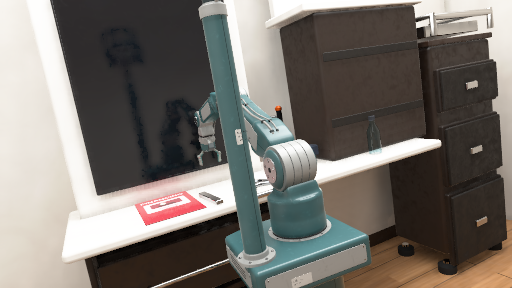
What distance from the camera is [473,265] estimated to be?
2097 millimetres

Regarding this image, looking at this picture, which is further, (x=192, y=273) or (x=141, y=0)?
(x=141, y=0)

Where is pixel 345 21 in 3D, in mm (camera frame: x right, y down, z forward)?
(408, -558, 1636)

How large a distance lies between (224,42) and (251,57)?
1.34m

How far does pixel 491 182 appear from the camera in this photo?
2.08 metres

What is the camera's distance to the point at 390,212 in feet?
8.45

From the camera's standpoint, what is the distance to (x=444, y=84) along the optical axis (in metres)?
1.85

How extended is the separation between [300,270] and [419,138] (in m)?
1.52

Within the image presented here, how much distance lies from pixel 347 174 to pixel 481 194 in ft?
3.39

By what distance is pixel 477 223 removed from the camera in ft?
6.62

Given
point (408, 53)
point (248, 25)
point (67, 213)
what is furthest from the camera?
point (248, 25)

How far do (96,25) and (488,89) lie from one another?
201.4 centimetres

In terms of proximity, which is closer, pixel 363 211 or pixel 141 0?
pixel 141 0

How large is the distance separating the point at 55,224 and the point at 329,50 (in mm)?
1492

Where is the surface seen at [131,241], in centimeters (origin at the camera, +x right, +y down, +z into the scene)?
(-40.7, 31.8, 117.3)

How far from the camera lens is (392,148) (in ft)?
5.76

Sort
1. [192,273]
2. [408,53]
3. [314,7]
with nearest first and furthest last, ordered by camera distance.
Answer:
[192,273], [314,7], [408,53]

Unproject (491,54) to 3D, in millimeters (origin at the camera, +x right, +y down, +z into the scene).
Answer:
(1601, -609, 2443)

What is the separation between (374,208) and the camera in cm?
250.8

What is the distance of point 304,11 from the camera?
152.8 centimetres

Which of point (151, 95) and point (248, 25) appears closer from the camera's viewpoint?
point (151, 95)

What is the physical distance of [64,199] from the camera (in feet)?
5.51

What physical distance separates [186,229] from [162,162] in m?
0.31
